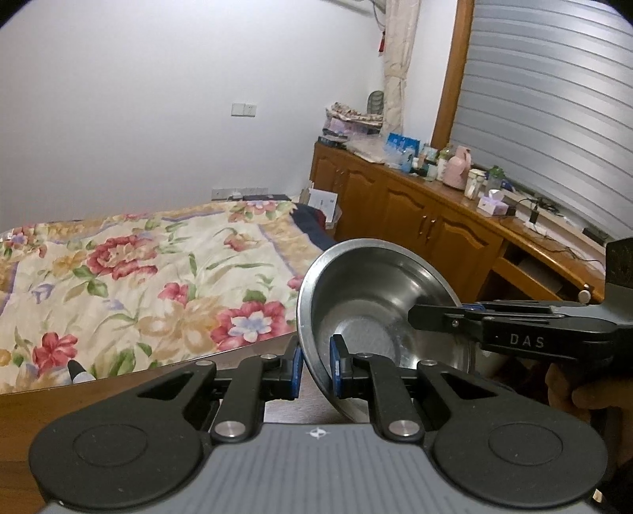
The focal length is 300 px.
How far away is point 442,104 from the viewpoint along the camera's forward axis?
5.024 feet

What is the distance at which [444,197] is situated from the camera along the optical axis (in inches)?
49.66

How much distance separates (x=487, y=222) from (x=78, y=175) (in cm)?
223.9

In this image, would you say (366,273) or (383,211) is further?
(383,211)

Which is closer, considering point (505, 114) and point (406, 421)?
point (406, 421)

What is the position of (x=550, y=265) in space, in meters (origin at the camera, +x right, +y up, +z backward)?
(0.881, 0.036, -0.876)

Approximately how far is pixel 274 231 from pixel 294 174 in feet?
3.788

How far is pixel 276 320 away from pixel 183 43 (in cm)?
173.4

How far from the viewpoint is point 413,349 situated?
209 millimetres

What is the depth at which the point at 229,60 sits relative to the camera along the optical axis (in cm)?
143.1

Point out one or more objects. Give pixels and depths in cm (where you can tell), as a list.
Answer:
- steel bowl (376, 293): 21.9 cm
- floral cover (131, 277): 74.9 cm
- wooden cabinet counter (455, 222): 122.3 cm
- dark wooden table (71, 398)

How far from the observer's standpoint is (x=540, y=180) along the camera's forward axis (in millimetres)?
1189

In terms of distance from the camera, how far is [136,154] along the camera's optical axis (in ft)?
4.785

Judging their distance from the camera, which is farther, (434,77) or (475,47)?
(434,77)

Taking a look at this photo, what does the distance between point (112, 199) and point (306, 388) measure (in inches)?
75.08

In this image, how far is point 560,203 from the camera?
1120mm

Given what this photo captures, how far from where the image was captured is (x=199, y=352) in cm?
60.8

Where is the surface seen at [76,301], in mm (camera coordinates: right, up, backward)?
(-673, -73, -603)
